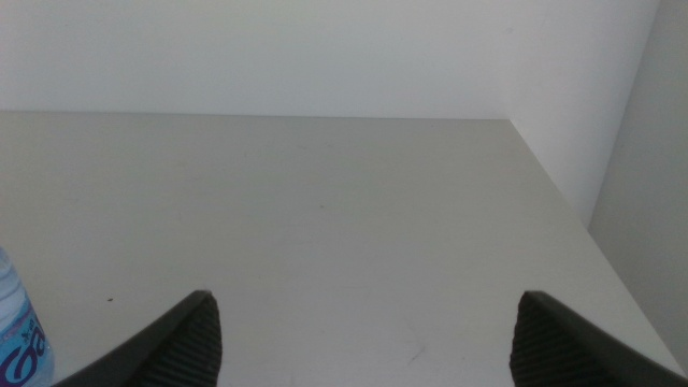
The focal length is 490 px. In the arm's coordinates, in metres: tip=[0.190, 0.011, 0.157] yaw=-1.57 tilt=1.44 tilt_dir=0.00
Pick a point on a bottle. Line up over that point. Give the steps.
Bottle: pixel (27, 358)
Where the gripper would land: below the picture
Error right in the picture ≈ -0.164 m
Error up in the picture ≈ 0.087 m
Picture right, in the arm's axes = (cos(yaw), sin(yaw)) = (cos(-1.57), sin(-1.57)) = (0.001, -1.000)
Picture up, in the arm's axes = (-sin(yaw), cos(yaw)) = (1.000, 0.001)
Move = error right × picture right + error up × picture up = -0.164 × (0.001, -1.000) + 0.087 × (1.000, 0.001) = (0.087, 0.164) m
Target = tip + move = (0.190, 0.011) + (0.087, 0.164) = (0.277, 0.175) m
Length of the move = √(0.087² + 0.164²) = 0.186 m
Lined up to begin with (within 0.02 m)? 0.186 ≥ 0.02, so no
